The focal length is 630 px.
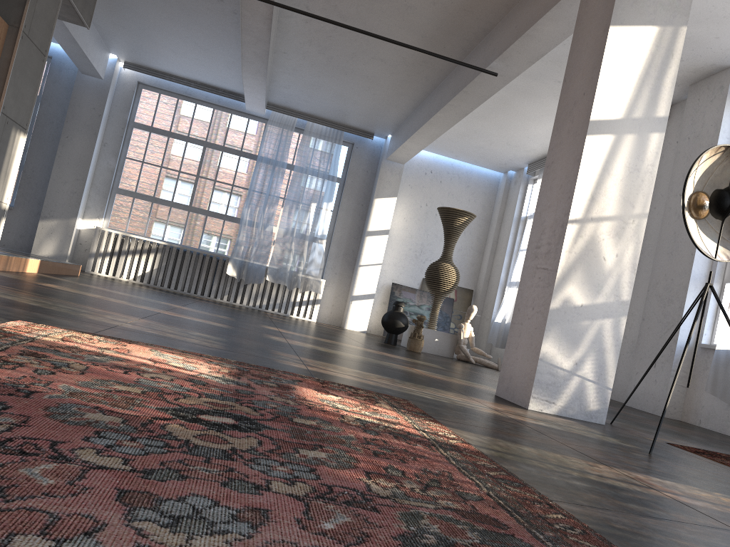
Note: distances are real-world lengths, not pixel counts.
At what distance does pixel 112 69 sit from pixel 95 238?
3125mm

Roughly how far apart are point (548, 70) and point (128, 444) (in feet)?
26.1

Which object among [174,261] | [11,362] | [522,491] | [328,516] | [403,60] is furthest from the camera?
[174,261]

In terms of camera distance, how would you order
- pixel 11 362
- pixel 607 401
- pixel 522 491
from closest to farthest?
1. pixel 522 491
2. pixel 11 362
3. pixel 607 401

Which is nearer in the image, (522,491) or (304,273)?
(522,491)

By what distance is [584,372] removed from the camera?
14.2ft

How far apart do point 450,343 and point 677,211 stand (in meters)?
3.87

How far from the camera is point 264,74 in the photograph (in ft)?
30.4

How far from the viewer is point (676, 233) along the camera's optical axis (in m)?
7.31

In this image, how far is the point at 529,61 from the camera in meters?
6.91

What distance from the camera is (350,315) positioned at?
41.3ft

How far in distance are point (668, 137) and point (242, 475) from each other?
27.4 feet

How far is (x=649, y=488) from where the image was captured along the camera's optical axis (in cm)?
226

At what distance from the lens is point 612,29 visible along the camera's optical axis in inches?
172

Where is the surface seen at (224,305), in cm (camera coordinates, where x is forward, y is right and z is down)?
(1059, -281, 30)

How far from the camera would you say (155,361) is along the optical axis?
2.45 metres

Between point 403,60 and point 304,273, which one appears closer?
point 403,60

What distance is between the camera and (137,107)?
473 inches

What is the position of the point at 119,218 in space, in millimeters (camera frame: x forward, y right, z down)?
(11939, -5155, -1306)

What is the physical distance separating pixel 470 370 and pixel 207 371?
5.40 meters

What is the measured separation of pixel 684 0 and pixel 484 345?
8.80 m

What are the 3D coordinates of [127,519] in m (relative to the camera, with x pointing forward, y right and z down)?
(0.94, -0.39, 0.35)
